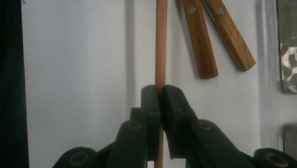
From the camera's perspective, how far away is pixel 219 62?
166 millimetres

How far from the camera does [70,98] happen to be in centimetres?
14.0

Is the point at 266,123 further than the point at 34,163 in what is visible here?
Yes

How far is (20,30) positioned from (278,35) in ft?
0.798

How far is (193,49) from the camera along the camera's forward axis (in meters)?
0.160

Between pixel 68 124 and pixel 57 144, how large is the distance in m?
0.019

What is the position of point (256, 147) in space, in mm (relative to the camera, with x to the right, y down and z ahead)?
(112, 66, 172)

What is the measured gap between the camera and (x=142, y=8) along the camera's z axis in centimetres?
15.2

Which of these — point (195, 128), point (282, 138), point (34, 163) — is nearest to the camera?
point (195, 128)

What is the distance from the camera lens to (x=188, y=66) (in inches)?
6.30

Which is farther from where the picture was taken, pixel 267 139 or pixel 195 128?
pixel 267 139

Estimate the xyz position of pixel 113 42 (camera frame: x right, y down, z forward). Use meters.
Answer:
(-0.031, -0.037, 0.147)

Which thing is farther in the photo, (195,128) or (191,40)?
(191,40)

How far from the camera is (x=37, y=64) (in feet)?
0.443

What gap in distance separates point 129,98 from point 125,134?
8.6 centimetres

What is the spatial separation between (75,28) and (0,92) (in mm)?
106

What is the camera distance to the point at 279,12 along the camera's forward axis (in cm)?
17.3

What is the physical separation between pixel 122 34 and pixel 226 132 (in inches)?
5.42

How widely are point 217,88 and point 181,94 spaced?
9.0cm

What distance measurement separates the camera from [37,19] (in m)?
0.135

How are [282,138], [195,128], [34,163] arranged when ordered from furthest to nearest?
[282,138] → [34,163] → [195,128]

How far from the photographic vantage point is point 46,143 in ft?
0.445

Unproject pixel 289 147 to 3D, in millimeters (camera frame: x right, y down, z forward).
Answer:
(140, 63, 167)
